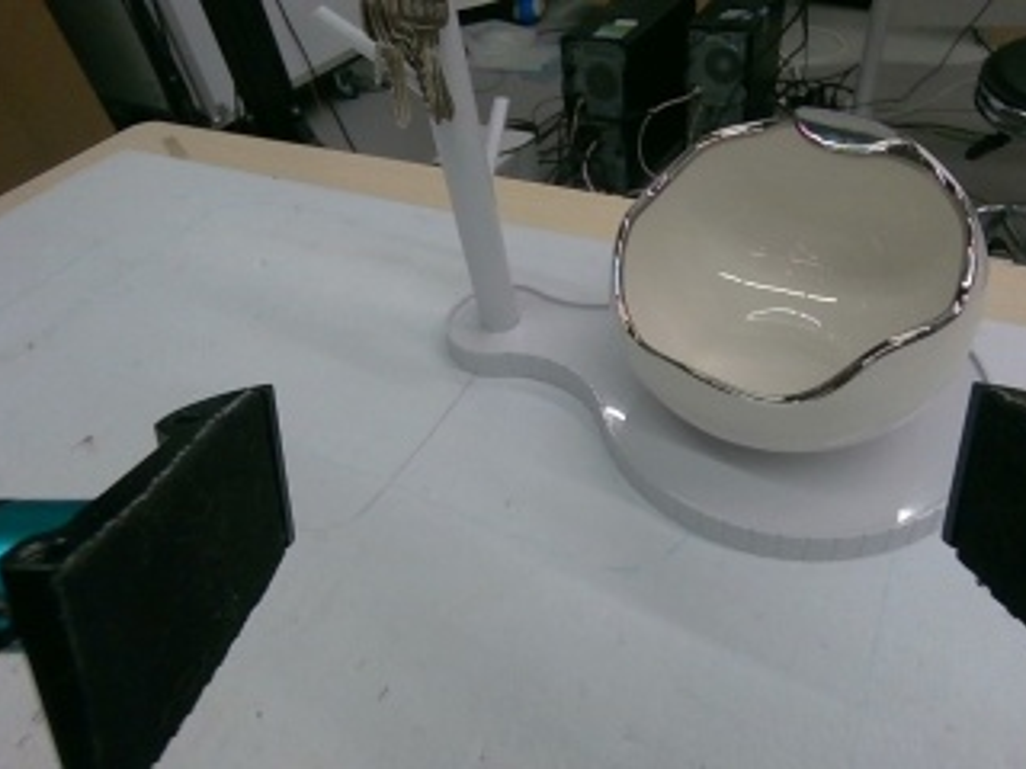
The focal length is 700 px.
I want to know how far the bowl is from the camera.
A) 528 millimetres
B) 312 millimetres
B
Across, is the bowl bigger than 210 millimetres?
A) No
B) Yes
A
